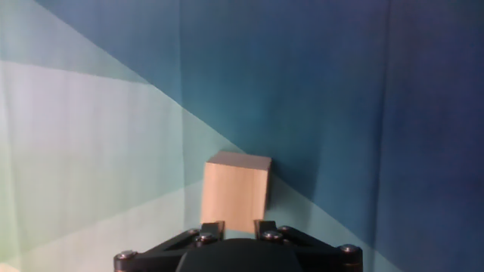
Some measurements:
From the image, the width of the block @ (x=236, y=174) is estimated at 5.8cm.
